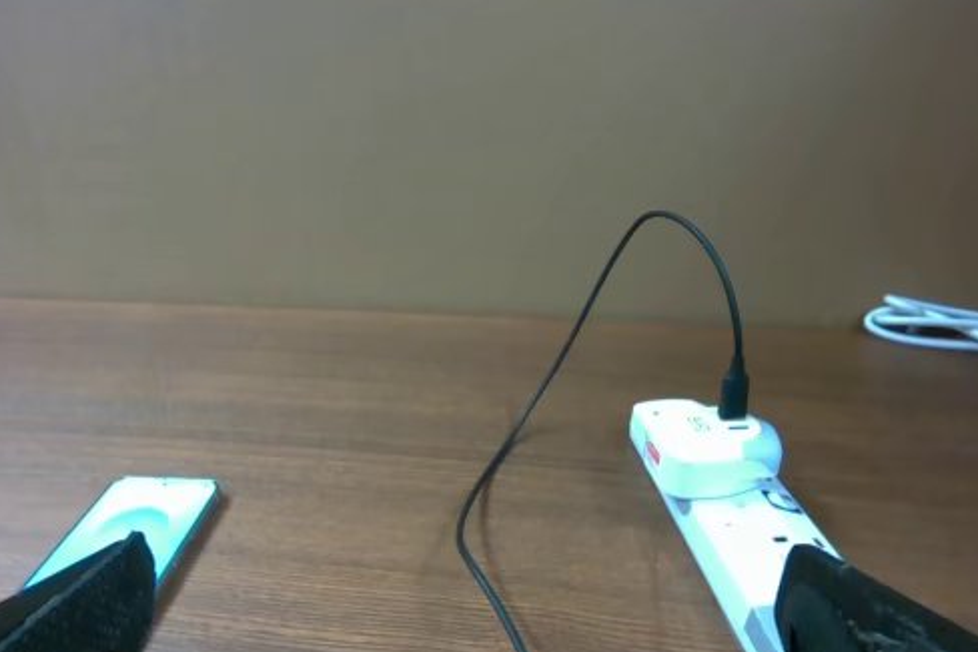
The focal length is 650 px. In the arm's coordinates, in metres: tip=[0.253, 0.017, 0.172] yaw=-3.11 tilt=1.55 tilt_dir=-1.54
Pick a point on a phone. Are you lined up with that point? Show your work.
Phone: pixel (159, 506)
Spot straight below the gripper: below the picture
Gap right in the picture ≈ -0.178 m
Gap up in the picture ≈ 0.223 m
Picture right, in the arm's axes = (cos(yaw), sin(yaw)) = (cos(-3.11), sin(-3.11)) = (-1.000, -0.032)
Picture up, in the arm's axes = (-sin(yaw), cos(yaw)) = (0.032, -1.000)
Move = gap right * picture right + gap up * picture up = -0.178 * (-1.000, -0.032) + 0.223 * (0.032, -1.000) = (0.185, -0.217) m
New position = tip + move = (0.253, 0.017) + (0.185, -0.217) = (0.438, -0.200) m
Length of the move = sqrt(0.185^2 + (-0.217)^2) = 0.285 m
Lined up (within 0.02 m)? 0.285 >= 0.02, so no
